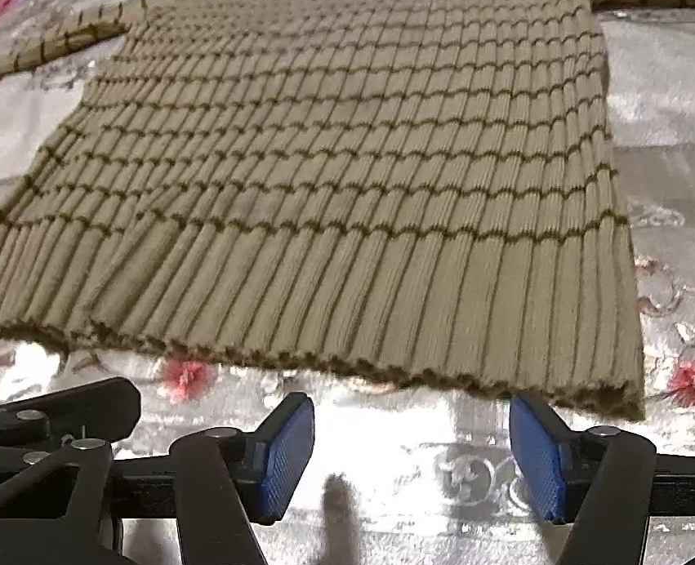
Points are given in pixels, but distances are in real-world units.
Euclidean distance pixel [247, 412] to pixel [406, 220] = 0.098 meters.
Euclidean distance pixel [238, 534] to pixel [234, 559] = 0.005 meters.
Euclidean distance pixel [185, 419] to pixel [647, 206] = 0.203 meters.
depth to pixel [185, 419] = 0.212 meters.
